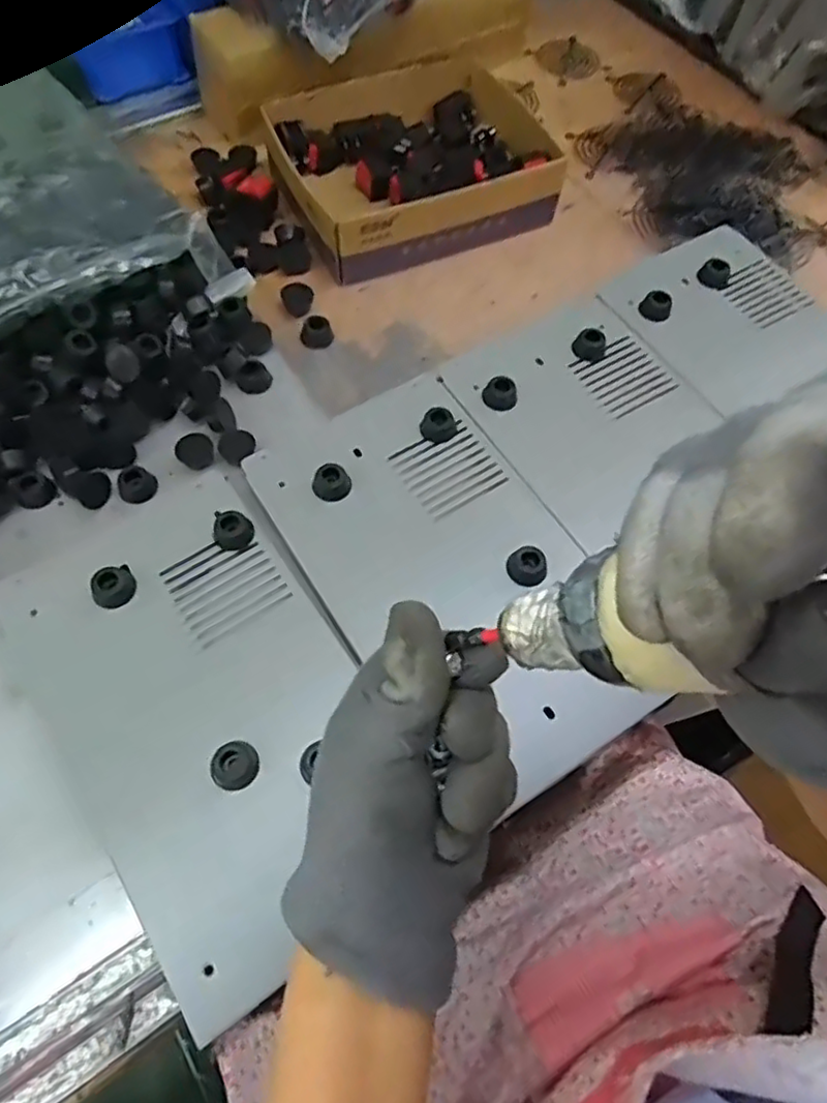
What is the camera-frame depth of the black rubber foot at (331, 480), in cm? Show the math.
Edges: (311, 483), (352, 483)
True span parallel to the image plane ≈ 2.6 cm
Span in pixels = 352 - 311 = 41 px
Focal length ≈ 670 px
Distance from the camera = focal length · true span / span in pixels = 670 · 2.6 / 41 = 42.5 cm
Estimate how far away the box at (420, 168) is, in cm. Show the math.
Edges: (289, 201), (544, 128)
True span parallel to the image plane ≈ 22.0 cm
Span in pixels = √((544 - 289)² + (201 - 128)²) = 265 px
Distance from the camera = focal length · true span / span in pixels = 670 · 22.0 / 265 = 55.6 cm
